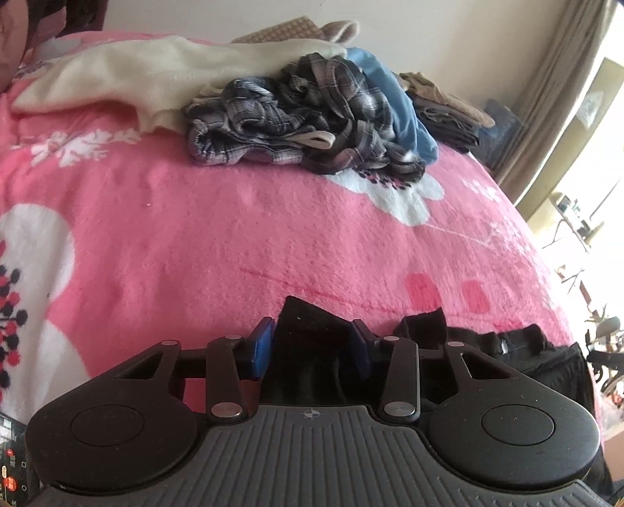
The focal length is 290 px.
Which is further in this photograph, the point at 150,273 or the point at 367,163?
the point at 367,163

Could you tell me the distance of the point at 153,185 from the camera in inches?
7.74

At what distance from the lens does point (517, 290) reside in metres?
0.333

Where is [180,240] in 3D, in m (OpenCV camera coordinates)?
(-0.091, -0.010, 0.178)

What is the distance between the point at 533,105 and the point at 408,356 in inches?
74.03

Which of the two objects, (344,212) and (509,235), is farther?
(509,235)

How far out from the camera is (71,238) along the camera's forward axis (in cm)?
13.9

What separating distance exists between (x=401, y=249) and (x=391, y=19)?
1.482 m

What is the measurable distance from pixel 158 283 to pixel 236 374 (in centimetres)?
10.6

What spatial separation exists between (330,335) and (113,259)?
13.9cm

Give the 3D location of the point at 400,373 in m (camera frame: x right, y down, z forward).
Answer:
(0.023, 0.033, 0.075)

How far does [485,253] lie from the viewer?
35.9cm

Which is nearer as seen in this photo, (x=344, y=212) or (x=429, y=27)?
(x=344, y=212)

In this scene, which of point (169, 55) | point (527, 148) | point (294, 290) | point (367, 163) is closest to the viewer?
point (294, 290)

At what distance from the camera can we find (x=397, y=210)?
336 millimetres

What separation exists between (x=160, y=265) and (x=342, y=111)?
0.826 feet

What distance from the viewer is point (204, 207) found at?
8.12 inches

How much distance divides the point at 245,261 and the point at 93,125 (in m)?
0.218

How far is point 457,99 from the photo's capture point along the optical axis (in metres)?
0.662

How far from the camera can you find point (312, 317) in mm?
160

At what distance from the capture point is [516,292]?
329 millimetres

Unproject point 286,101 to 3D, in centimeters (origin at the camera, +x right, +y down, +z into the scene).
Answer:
(-3.4, -16.9, 28.8)

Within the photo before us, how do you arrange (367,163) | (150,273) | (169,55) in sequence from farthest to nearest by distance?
(367,163) > (169,55) > (150,273)
